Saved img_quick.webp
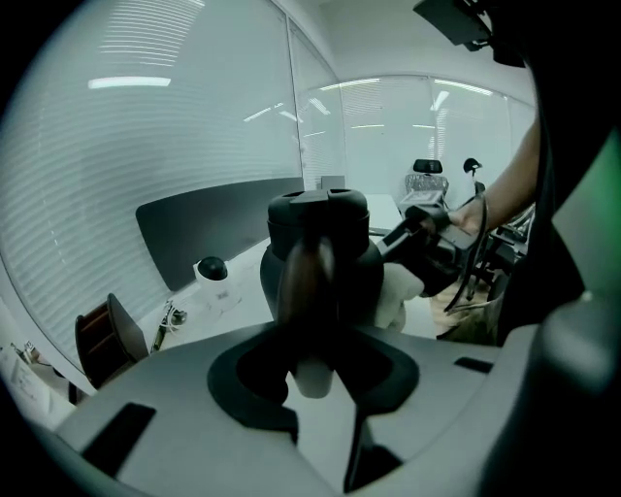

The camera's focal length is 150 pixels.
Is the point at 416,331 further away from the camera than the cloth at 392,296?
Yes
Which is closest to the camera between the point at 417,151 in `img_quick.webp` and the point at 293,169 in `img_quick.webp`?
point at 293,169 in `img_quick.webp`
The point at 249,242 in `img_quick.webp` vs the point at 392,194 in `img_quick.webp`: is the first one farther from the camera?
No
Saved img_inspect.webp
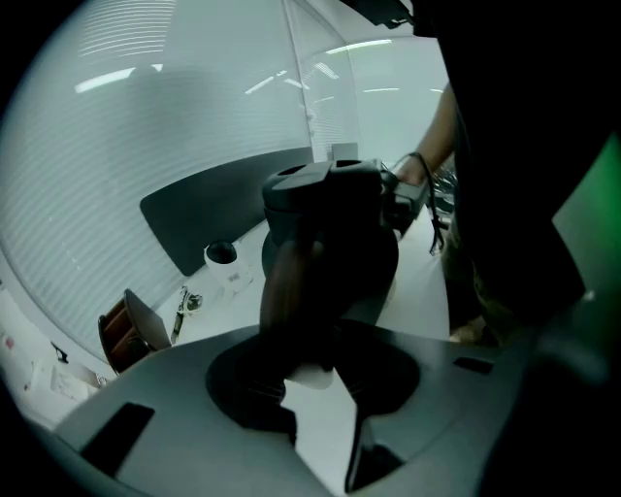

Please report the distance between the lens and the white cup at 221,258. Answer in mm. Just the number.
271
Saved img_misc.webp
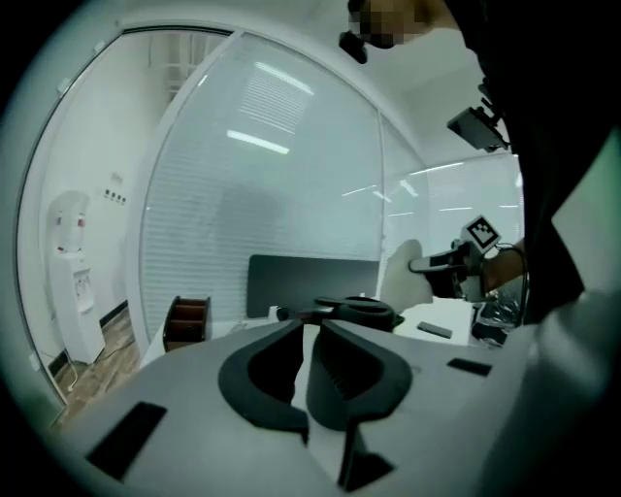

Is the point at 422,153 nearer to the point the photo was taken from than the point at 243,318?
No
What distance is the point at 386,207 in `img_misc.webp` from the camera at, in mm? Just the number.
1011
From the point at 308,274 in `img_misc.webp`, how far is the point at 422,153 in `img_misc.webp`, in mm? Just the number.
2182
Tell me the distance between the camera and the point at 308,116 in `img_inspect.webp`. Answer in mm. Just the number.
679
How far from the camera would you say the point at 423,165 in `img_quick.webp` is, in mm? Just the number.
1518
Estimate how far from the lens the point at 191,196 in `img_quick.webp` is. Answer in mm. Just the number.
326
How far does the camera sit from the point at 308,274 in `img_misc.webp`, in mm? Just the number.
622
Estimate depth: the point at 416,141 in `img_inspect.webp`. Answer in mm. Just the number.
1294
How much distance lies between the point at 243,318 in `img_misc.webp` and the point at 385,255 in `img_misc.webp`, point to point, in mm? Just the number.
995
